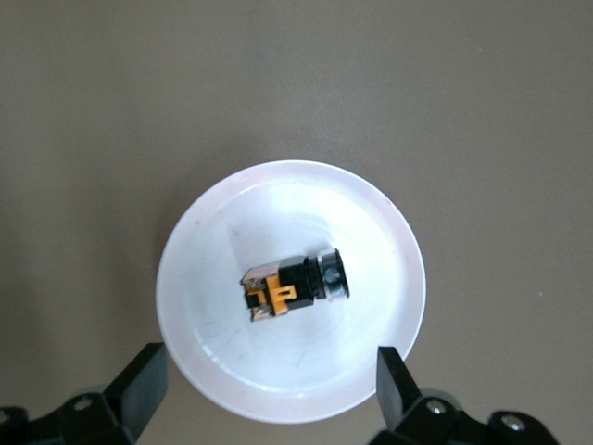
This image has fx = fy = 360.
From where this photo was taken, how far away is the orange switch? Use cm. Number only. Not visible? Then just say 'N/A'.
22.7
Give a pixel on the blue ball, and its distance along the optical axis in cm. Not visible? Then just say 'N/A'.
N/A
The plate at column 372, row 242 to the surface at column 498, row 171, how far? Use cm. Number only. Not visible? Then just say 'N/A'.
11.4
